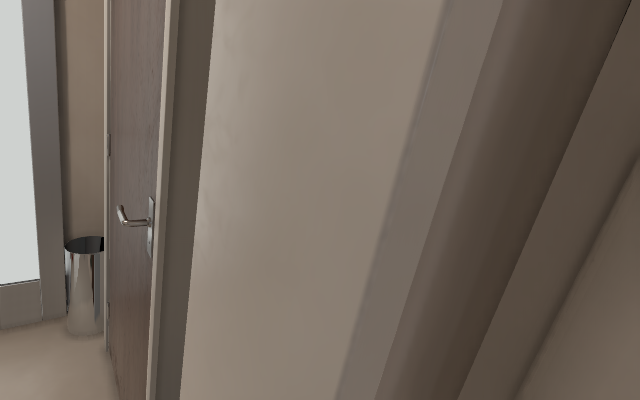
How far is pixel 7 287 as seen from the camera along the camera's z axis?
1538mm

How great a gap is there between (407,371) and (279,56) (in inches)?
7.47

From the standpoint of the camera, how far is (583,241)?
0.456ft

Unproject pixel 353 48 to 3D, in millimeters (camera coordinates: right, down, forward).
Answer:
(12, -55, 115)

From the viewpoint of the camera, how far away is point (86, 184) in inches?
63.97

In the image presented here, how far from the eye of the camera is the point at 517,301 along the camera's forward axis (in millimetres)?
161

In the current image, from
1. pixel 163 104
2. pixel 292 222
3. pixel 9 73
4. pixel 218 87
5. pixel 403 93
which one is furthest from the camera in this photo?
pixel 9 73

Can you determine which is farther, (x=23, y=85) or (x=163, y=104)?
(x=23, y=85)

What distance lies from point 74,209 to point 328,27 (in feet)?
6.470

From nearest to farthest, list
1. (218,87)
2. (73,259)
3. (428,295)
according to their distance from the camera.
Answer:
(428,295)
(218,87)
(73,259)

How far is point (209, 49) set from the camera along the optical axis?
25.10 inches

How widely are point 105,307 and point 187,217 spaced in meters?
1.162

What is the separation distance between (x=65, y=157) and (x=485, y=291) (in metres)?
1.899

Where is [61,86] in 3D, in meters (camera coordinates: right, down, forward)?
(-1.173, -0.515, 1.436)

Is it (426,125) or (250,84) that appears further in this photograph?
(250,84)

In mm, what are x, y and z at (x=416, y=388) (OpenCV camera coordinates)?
(64, 126, 211)

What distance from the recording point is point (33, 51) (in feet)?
4.313

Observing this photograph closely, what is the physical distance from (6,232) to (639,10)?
2.101 metres

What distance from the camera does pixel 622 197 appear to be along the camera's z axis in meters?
0.107

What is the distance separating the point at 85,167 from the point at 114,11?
84.9cm

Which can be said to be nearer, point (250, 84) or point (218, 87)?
point (250, 84)

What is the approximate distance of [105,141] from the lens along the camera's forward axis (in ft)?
4.218

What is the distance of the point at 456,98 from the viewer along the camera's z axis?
10.6 centimetres
